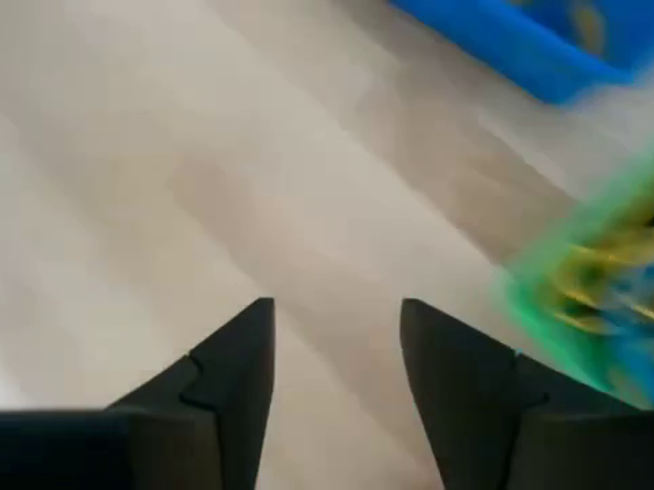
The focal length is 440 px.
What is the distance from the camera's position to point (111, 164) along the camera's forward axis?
25.1cm

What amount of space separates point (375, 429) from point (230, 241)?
119 millimetres

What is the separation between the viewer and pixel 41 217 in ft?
0.825

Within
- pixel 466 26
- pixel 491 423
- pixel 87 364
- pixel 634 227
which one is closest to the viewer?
pixel 491 423

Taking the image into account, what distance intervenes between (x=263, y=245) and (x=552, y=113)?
0.159m

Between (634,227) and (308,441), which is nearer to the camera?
(634,227)

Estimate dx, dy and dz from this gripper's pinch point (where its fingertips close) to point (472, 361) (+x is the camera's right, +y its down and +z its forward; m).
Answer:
(0.020, 0.001, -0.035)

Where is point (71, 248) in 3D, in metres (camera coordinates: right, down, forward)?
(-0.147, 0.002, 0.246)

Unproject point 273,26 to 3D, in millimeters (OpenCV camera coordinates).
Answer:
(-31, -125, 251)

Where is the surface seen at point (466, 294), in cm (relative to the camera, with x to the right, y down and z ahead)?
(6.7, 2.4, 21.6)

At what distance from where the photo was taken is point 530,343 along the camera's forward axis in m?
0.209

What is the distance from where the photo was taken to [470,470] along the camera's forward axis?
7.6 cm

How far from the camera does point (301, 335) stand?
0.731 ft

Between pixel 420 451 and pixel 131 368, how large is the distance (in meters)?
0.153

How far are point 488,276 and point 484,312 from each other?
17 mm

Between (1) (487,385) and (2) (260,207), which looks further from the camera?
(2) (260,207)

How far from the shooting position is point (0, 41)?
0.901 ft

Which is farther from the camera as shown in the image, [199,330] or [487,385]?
[199,330]

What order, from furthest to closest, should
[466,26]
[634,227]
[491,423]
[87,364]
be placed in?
[87,364]
[466,26]
[634,227]
[491,423]

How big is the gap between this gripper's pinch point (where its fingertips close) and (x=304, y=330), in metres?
0.117

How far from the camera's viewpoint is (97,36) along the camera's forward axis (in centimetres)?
26.6

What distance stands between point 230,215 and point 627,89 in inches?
8.16

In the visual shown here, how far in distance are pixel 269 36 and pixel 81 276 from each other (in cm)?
17.4

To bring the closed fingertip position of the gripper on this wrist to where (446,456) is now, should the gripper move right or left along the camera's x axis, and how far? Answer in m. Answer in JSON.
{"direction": "right", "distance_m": 0.018}

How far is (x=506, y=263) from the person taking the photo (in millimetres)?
216

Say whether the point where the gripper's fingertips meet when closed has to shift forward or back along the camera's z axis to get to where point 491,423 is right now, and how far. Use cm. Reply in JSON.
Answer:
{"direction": "back", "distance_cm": 4.1}

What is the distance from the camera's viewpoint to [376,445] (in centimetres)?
21.1
